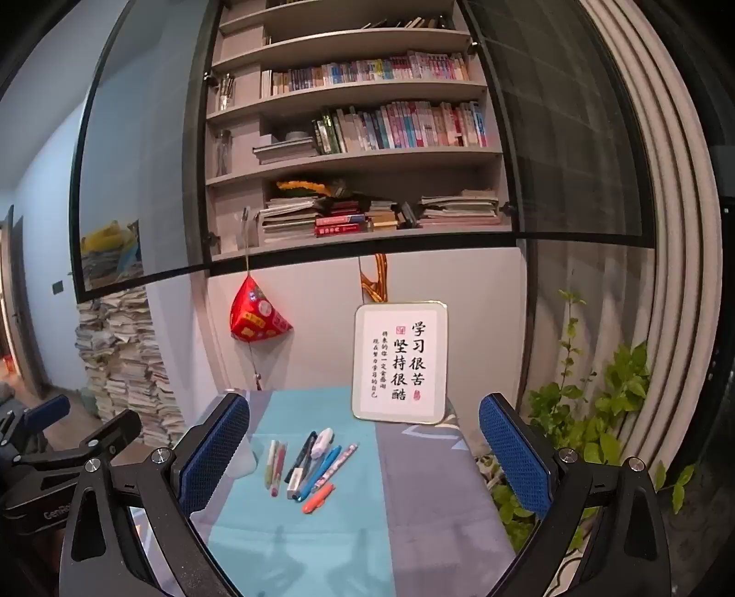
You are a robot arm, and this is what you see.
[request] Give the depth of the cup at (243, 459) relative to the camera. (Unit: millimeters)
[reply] 401 millimeters
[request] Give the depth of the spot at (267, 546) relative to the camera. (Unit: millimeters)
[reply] 262 millimeters
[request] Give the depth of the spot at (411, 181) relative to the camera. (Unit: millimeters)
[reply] 1017 millimeters
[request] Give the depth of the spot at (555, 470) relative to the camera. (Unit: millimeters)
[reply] 59 millimeters
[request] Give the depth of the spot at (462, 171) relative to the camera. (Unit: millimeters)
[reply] 995 millimeters
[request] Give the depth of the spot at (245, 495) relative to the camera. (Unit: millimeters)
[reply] 355 millimeters
